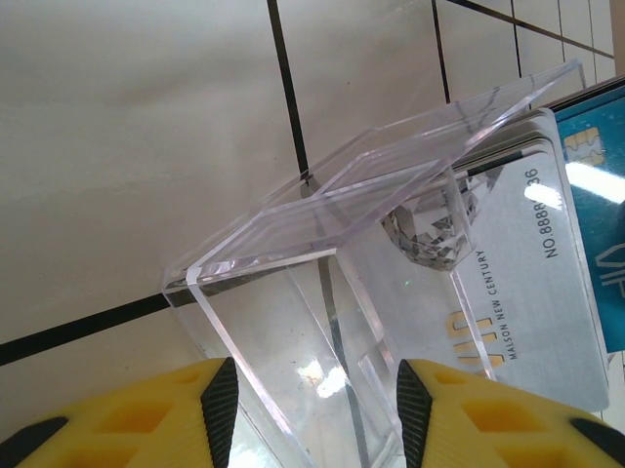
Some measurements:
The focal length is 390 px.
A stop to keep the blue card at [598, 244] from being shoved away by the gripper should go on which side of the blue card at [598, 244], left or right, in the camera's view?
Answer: Right
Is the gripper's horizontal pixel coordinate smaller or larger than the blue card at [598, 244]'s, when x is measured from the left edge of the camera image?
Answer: Smaller
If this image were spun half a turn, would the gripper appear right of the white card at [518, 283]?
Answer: Yes
